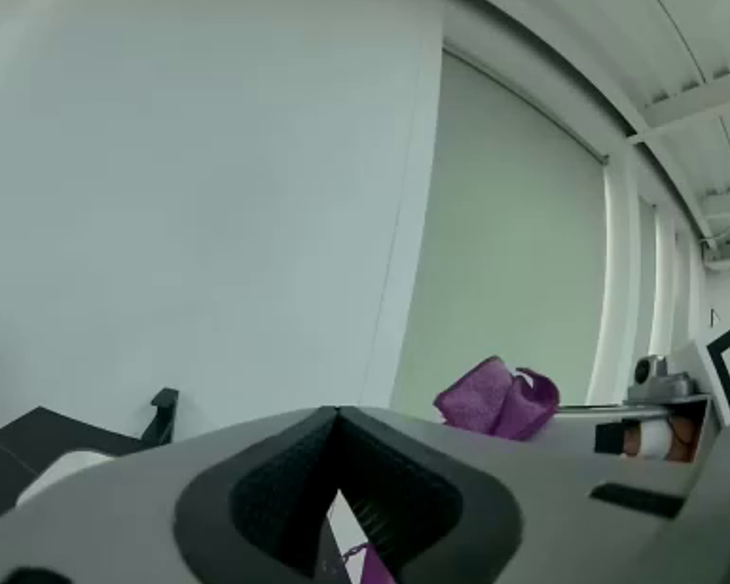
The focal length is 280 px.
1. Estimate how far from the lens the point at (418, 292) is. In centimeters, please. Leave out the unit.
107.6
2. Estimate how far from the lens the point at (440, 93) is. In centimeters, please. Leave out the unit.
110.4
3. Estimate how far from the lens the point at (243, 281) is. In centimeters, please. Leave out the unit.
70.1
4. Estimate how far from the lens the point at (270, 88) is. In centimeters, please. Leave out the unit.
70.0
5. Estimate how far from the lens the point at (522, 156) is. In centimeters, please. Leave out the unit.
128.6
